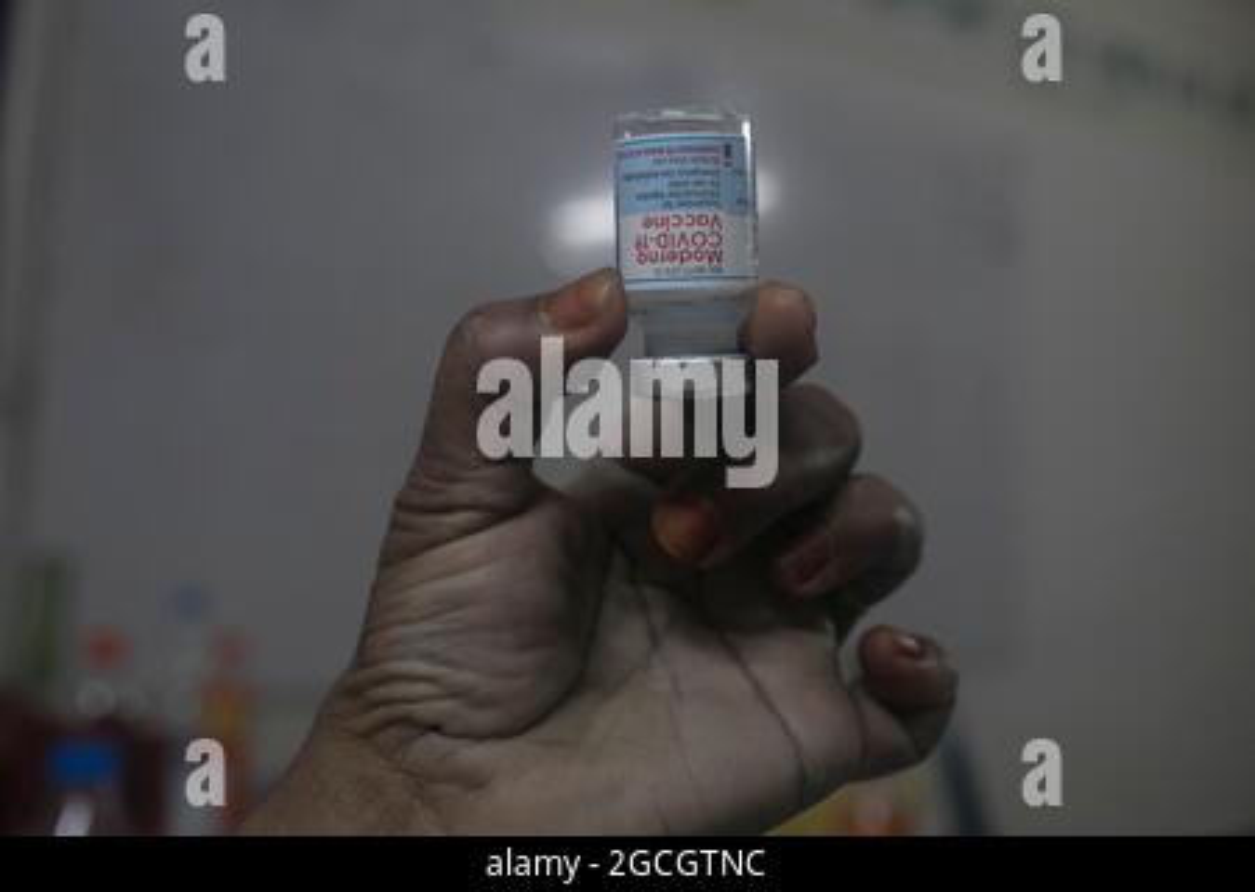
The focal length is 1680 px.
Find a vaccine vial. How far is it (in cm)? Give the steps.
Position in the image: (687, 227)
Endpoints: (679, 110), (693, 355)
Size in pixels = sqrt((693 - 679)^2 + (355 - 110)^2) = 245 px
Actual size ≈ 4.1 cm
Distance from the camera = focal length * actual size / size in pixels = 1680 * 4.1 / 245 = 28.1 cm
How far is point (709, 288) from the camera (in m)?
0.280
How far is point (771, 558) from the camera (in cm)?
32.6
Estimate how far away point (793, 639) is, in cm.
33.2
